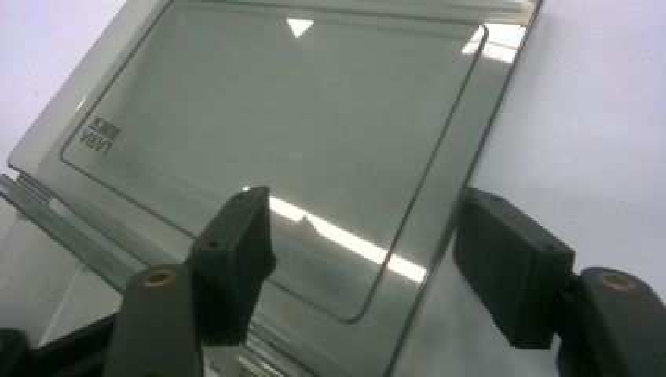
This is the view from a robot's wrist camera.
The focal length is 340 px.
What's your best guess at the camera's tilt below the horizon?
63 degrees
